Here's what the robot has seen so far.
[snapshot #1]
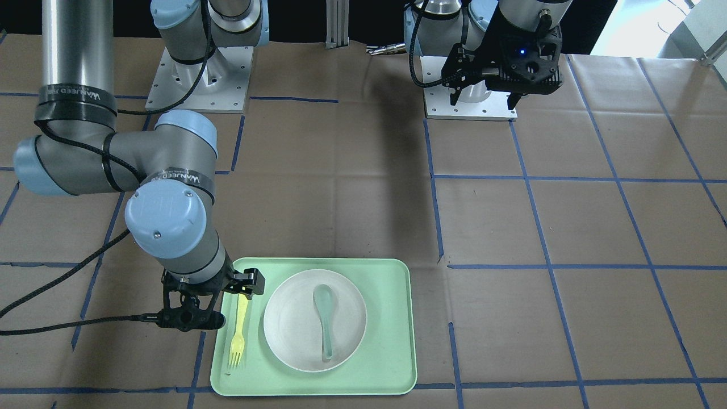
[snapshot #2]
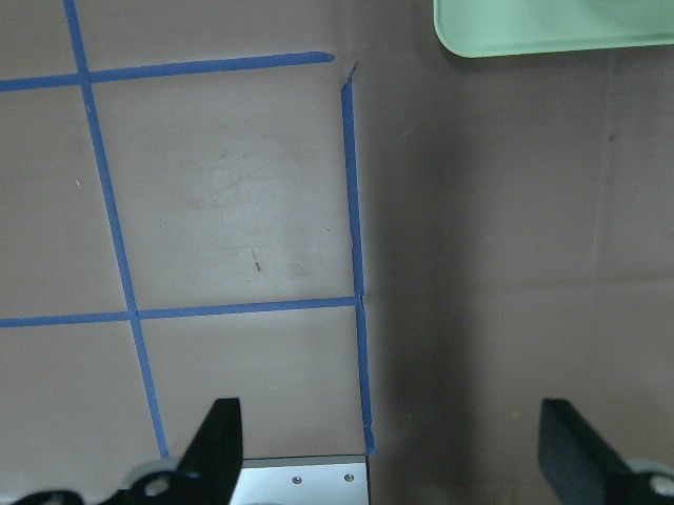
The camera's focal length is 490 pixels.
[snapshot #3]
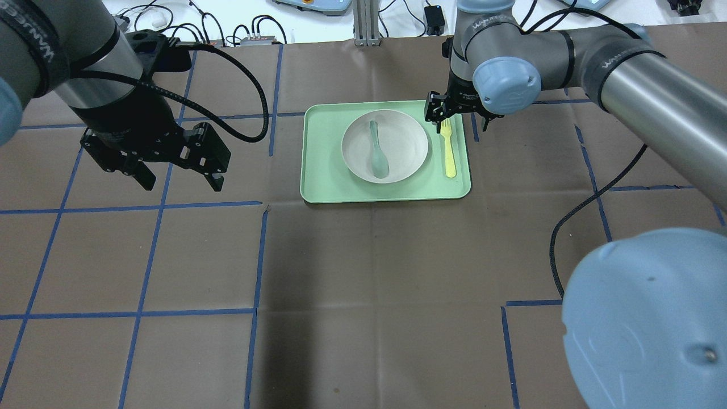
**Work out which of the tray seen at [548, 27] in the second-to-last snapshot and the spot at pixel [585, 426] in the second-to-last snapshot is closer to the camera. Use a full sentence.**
Of the spot at pixel [585, 426] in the second-to-last snapshot and the tray seen at [548, 27] in the second-to-last snapshot, the one nearer the lens is the spot at pixel [585, 426] in the second-to-last snapshot.

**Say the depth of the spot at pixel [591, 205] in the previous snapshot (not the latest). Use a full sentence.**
Looking through the camera, the spot at pixel [591, 205] in the previous snapshot (not the latest) is about 48.5 centimetres away.

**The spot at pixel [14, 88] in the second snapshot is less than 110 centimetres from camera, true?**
Yep

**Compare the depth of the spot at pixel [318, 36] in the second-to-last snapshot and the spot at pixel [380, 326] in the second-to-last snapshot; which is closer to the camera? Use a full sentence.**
In the depth comparison of the spot at pixel [318, 36] in the second-to-last snapshot and the spot at pixel [380, 326] in the second-to-last snapshot, the closer one is the spot at pixel [318, 36] in the second-to-last snapshot.

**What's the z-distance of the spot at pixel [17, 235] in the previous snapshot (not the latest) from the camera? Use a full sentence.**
The spot at pixel [17, 235] in the previous snapshot (not the latest) appears at a camera distance of 50.3 centimetres.

